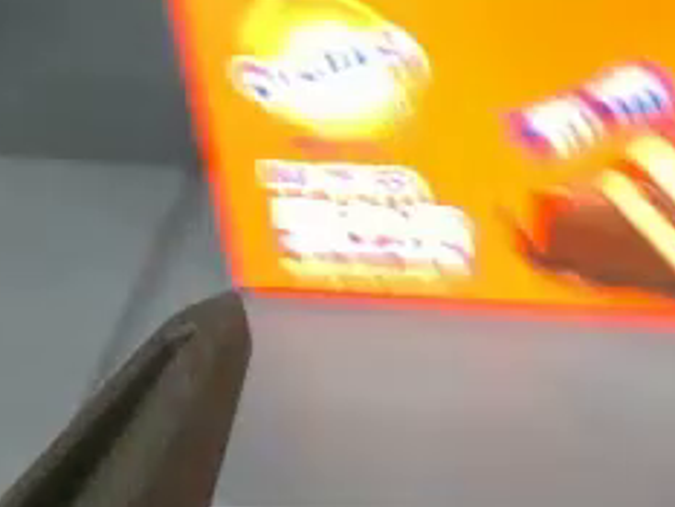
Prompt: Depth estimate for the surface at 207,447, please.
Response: Approximately 112 millimeters.

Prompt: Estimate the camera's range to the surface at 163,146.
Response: Approximately 327 millimeters.

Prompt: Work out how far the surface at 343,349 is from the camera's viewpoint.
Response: Approximately 249 millimeters.

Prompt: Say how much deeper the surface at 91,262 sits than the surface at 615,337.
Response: Approximately 46 millimeters.

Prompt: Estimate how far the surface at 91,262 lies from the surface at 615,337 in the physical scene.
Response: Approximately 147 millimeters.

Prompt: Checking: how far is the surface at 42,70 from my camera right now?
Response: Approximately 369 millimeters.

